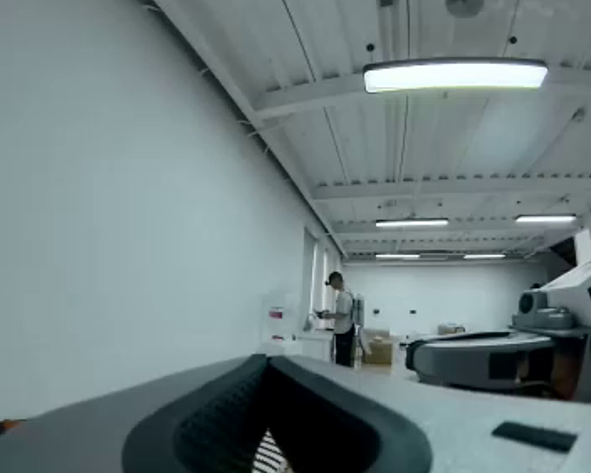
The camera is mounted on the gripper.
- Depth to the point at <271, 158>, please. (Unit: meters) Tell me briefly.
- About 2.70m.
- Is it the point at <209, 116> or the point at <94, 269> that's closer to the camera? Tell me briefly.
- The point at <94, 269> sits closer.
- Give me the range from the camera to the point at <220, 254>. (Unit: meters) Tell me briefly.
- 1.82m or so.
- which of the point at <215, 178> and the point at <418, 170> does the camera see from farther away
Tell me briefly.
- The point at <418, 170> is further away.
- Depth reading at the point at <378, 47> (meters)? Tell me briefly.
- Maybe 1.53m.
